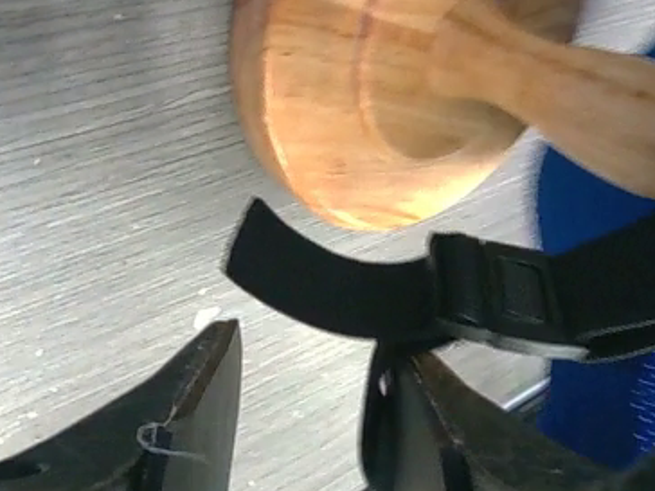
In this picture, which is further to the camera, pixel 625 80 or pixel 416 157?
pixel 416 157

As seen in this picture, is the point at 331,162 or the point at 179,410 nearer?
the point at 179,410

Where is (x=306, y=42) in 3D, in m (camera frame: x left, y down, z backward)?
(0.006, -0.059, -0.204)

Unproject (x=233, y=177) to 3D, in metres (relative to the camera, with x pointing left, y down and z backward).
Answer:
(0.032, -0.023, -0.242)

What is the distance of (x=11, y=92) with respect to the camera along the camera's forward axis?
181 millimetres

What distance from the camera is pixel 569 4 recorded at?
26.9cm

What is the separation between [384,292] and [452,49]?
0.401ft

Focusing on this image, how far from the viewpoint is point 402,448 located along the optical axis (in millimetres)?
117

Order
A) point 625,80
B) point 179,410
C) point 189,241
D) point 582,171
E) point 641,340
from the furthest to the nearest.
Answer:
point 189,241
point 582,171
point 625,80
point 641,340
point 179,410

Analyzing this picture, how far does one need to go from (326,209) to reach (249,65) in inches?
2.39

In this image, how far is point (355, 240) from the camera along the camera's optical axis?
0.300 meters

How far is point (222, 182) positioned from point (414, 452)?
15.4 centimetres

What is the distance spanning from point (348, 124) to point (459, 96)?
0.039 m

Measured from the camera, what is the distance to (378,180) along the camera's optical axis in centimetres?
25.4

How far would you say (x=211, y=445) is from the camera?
0.367 feet

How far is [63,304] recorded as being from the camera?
22.5 centimetres

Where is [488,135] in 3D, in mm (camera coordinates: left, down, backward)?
(-63, -43, -276)

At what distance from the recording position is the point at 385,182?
257 mm

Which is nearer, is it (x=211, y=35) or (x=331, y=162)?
(x=211, y=35)

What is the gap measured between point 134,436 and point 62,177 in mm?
134

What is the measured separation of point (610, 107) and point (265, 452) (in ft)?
0.767

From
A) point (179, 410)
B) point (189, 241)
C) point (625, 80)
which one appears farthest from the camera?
point (189, 241)

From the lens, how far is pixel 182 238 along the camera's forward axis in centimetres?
24.2
